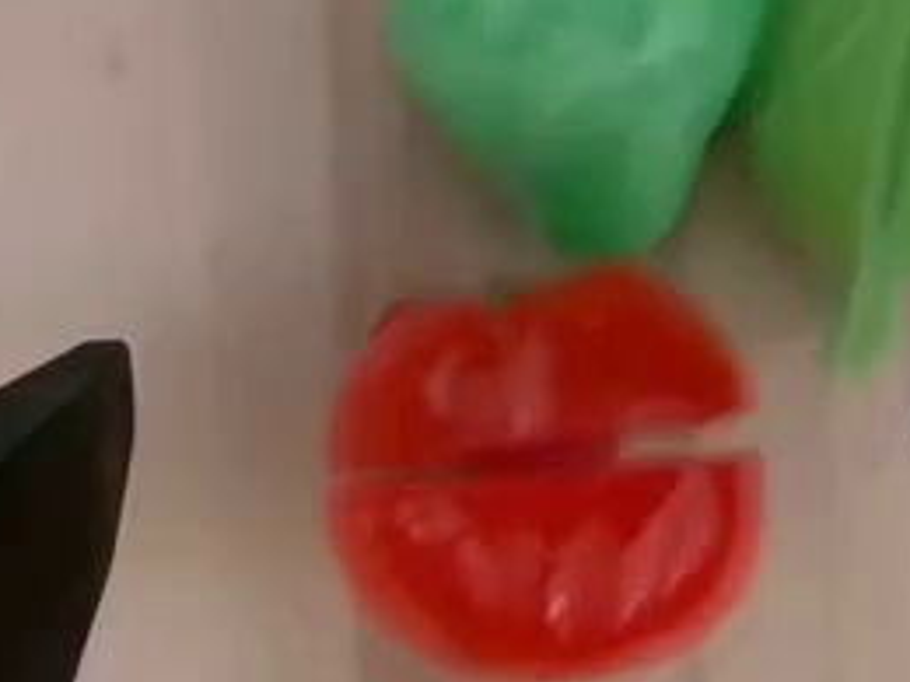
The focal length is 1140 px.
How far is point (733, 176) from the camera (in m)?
0.177
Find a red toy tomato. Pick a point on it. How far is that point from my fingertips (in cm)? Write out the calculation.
Where the fingertips would meet: at (522, 399), depth ≈ 10.9 cm
Red toy tomato: at (544, 561), depth ≈ 12.4 cm
Forward = object depth - fingertip depth = 12.4 - 10.9 = 1.5 cm
Right of the fingertips ≈ 0.4 cm
Down from the fingertips ≈ 2.0 cm
Straight-line distance = √(forward² + right² + down²) = √(1.5² + 0.4² + 2.0²) = 2.5 cm
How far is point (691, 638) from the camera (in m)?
0.132
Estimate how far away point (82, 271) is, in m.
0.171
